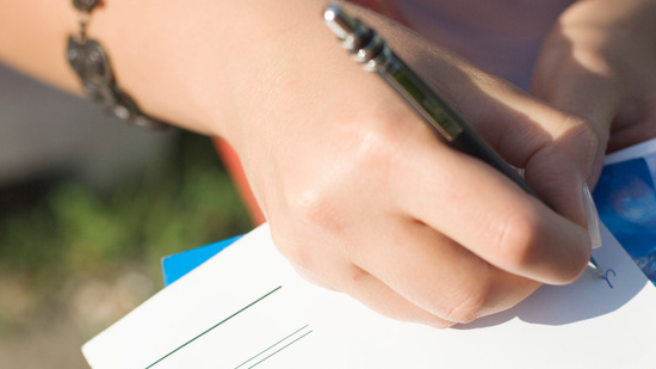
Q1. closer one? point (340, 136) / point (172, 19)
A1. point (340, 136)

Q2. Check: the black pen at (415, 92) nearer than 30 cm to camera? Yes or no?
A2. yes

Q3. Range to point (466, 294)? No need to be exact.
A3. around 26 cm

Q4. how far away is point (554, 241) from the camera in this shot
No need to be exact.
A4. around 25 cm

